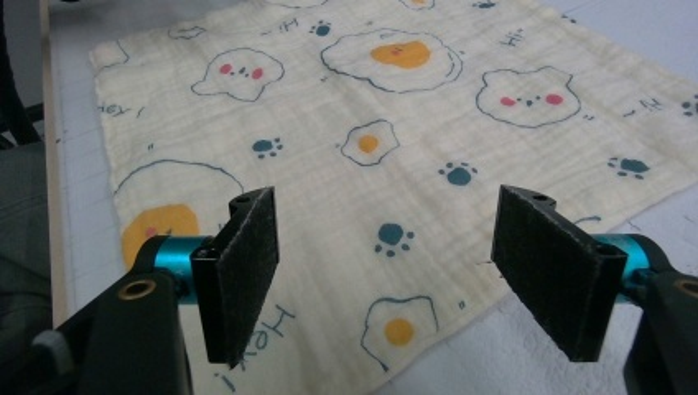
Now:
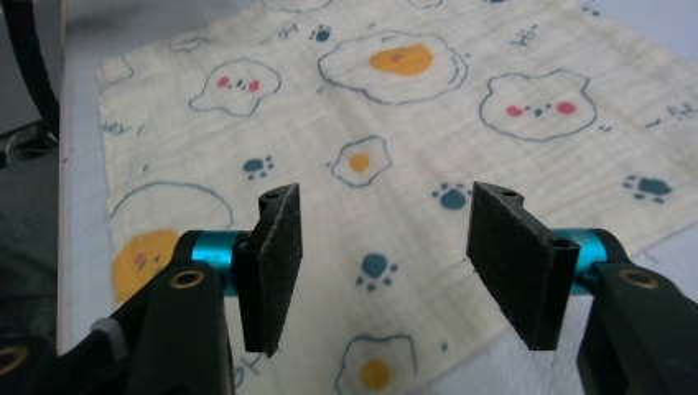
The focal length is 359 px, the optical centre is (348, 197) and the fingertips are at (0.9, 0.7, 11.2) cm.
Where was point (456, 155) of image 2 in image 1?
[458, 138]
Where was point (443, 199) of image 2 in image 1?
[450, 176]
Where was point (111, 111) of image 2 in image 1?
[108, 93]
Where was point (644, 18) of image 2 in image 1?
[614, 27]
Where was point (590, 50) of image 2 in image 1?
[570, 51]
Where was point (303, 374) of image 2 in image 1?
[329, 334]
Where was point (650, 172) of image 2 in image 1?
[629, 154]
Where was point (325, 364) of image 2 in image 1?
[349, 325]
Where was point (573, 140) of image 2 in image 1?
[562, 127]
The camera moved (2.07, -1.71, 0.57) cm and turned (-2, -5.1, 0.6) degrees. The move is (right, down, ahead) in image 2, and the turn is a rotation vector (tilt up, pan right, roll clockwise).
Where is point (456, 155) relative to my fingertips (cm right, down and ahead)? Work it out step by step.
In image 1: (458, 138)
Lens distortion: small
With the camera's turn undone = (458, 138) rotated by (2, 5.1, -0.6) degrees = (494, 122)
Disparity in x = 494 - 456 = 38 px
Pixels from centre = 494 - 348 = 146 px
Depth = (focal length * move right - pixels from centre * move ahead) / disparity = (359 * 2.07 - 146 * 0.57) / 38 = (743.13 - 83.22) / 38 = 659.91 / 38 = 17.4 cm
Right of the camera = (x - centre x) * depth / focal length = (456 - 348) * 17.4 / 359 = 5.2 cm
Down from the camera = (y - centre y) * depth / focal length = (155 - 197) * 17.4 / 359 = -2.0 cm
Offset = (right, down, depth) - fingertips = (5.2, -2.0, 17.4) - (0.9, 0.7, 11.2) = (4.3, -2.7, 6.2) cm
Between the fingers? no
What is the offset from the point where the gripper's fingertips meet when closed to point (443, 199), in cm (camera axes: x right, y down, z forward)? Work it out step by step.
In image 1: (450, 176)
Lens distortion: small
With the camera's turn undone = (450, 176) rotated by (2, 5.1, -0.6) degrees = (486, 161)
Disparity in x = 486 - 443 = 43 px
Pixels from centre = 486 - 348 = 138 px
Depth = (focal length * move right - pixels from centre * move ahead) / disparity = (359 * 2.07 - 138 * 0.57) / 43 = (743.13 - 78.66) / 43 = 664.47 / 43 = 15.5 cm
Right of the camera = (x - centre x) * depth / focal length = (443 - 348) * 15.5 / 359 = 4.1 cm
Down from the camera = (y - centre y) * depth / focal length = (199 - 197) * 15.5 / 359 = 0.1 cm
Offset = (right, down, depth) - fingertips = (4.1, 0.1, 15.5) - (0.9, 0.7, 11.2) = (3.2, -0.6, 4.3) cm
Between the fingers? no
